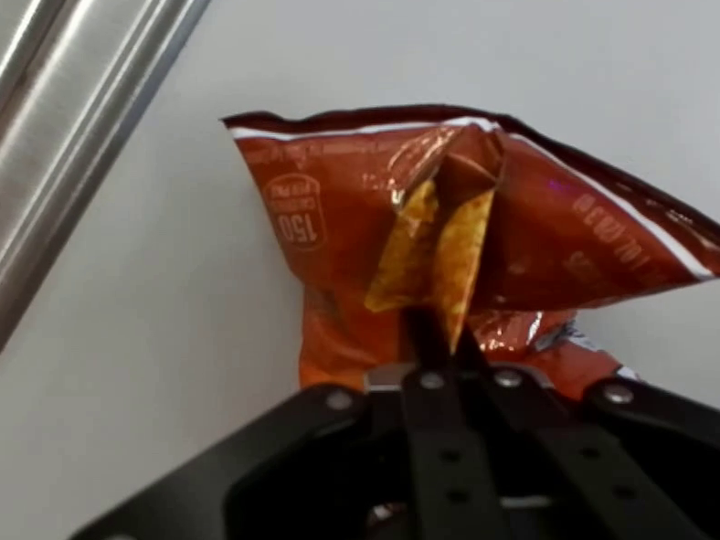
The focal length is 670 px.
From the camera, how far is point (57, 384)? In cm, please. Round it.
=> 22 cm
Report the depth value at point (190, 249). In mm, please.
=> 214 mm
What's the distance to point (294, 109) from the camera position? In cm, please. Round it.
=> 20 cm
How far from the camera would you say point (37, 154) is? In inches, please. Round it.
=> 8 in
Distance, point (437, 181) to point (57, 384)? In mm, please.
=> 155 mm
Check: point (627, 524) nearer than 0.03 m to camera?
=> no
